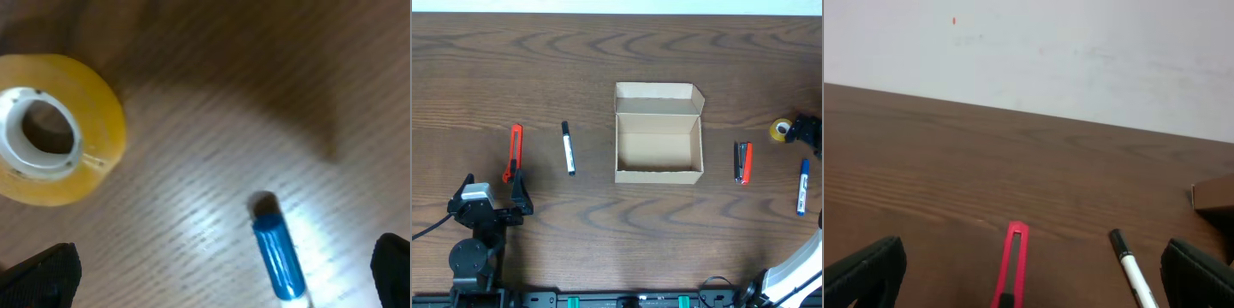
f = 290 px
As shown by the wrist cam, the gripper reaches the tape roll at pixel <39, 127> in aim by moving up.
From the hand's current position, the tape roll at pixel <39, 127> is to the left.
